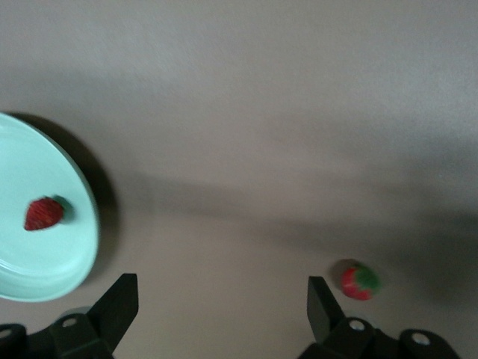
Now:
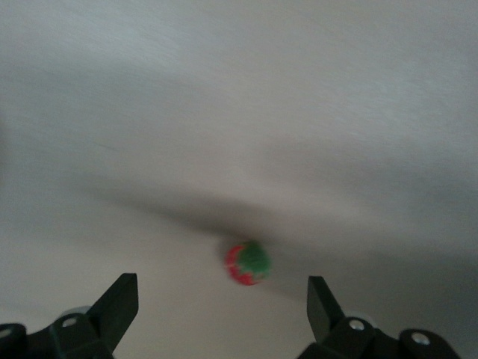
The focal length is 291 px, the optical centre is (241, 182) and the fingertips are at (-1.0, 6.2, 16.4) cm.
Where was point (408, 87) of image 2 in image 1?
out of view
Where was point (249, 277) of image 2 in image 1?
[365, 293]
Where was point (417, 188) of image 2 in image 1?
out of view
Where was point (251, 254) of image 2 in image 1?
[364, 274]
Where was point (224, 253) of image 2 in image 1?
[339, 275]
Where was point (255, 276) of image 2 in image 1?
[369, 292]
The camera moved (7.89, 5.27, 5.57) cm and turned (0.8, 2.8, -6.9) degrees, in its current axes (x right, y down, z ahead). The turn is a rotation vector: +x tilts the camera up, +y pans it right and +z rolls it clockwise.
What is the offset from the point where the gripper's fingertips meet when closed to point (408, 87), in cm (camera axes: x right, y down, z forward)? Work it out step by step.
In image 1: out of view, so can't triangulate
Depth: about 18.4 cm
Right of the camera: about 10.7 cm
Down from the camera: about -6.1 cm
From the fingertips = (right, down, depth) - fingertips = (10.7, -6.1, 18.4) - (-1.0, 6.2, 16.4) = (11.7, -12.3, 2.0) cm
Would closing now pinch that exact spot? no
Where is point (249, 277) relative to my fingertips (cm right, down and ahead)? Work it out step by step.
In image 1: (365, 293)
Lens distortion: small
Without the rotation = (365, 293) rotated by (-0.8, -2.8, 6.9) degrees = (335, 309)
Parallax in x = 335 - 249 = 86 px
Pixels from centre = 335 - 241 = 94 px
Depth = (focal length * move right - pixels from centre * move ahead) / parallax = (291 * 7.89 - 94 * 5.57) / 86 = (2295.99 - 523.58) / 86 = 1772.41 / 86 = 20.6 cm
Right of the camera = (x - centre x) * depth / focal length = (249 - 241) * 20.6 / 291 = 0.6 cm
Down from the camera = (y - centre y) * depth / focal length = (277 - 182) * 20.6 / 291 = 6.7 cm
From the fingertips = (right, down, depth) - fingertips = (0.6, 6.7, 20.6) - (-1.0, 6.2, 16.4) = (1.6, 0.5, 4.2) cm
Would closing now pinch that exact spot? no
